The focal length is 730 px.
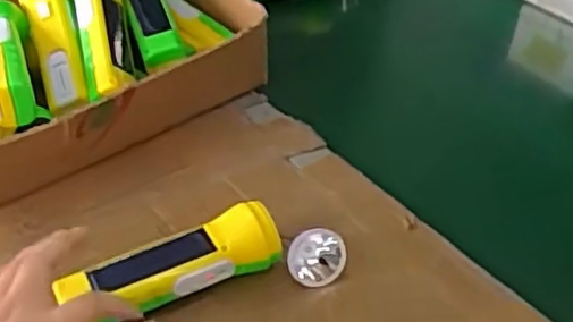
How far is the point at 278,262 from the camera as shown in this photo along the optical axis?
55.8cm

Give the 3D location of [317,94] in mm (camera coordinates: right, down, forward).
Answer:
(55, -122, 1379)

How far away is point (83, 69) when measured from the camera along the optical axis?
633mm

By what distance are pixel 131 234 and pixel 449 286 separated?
0.253 meters

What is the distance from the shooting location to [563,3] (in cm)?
92.0

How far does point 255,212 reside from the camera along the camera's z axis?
1.779ft

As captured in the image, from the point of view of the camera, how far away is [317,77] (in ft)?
4.450

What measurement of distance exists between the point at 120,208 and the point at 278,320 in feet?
0.565

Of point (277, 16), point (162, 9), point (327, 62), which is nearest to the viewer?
point (162, 9)

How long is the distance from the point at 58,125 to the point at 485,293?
1.162 feet

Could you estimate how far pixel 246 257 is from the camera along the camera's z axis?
0.525 metres

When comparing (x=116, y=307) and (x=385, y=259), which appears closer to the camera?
(x=116, y=307)

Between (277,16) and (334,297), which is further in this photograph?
(277,16)

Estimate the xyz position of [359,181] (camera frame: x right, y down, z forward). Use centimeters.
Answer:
(6.2, 1.8, 63.8)

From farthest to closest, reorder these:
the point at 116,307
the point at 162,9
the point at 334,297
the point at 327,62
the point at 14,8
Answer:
1. the point at 327,62
2. the point at 162,9
3. the point at 14,8
4. the point at 334,297
5. the point at 116,307

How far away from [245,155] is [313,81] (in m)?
0.720

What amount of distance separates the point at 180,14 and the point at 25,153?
249 mm

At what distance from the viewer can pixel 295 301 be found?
0.540 m

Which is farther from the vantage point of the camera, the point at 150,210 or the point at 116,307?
the point at 150,210

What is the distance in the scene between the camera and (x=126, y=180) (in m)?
0.630

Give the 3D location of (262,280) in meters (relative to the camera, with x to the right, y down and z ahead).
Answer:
(-0.018, 0.091, 0.553)

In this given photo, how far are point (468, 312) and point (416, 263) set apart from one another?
5.3cm

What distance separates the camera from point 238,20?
2.417 feet
